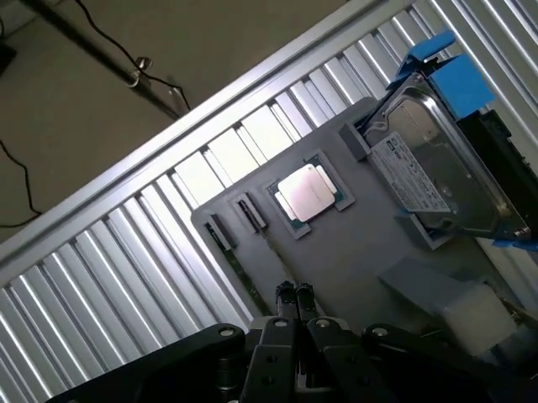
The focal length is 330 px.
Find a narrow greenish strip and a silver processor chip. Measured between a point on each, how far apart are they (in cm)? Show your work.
Narrow greenish strip: at (239, 270), depth: about 29.8 cm
Silver processor chip: at (306, 191), depth: about 29.3 cm
Gap in the image plane: about 9.3 cm
Depth gap = 29.8 - 29.3 = 0.5 cm
Straight-line distance = sqrt(gap in the image plane^2 + depth gap^2) = sqrt(9.3^2 + 0.5^2) = 9.3 cm
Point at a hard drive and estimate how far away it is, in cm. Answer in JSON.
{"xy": [438, 169], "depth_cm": 18.9}
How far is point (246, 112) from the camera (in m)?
0.319
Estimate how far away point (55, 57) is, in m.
1.170
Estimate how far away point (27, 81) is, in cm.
117.4
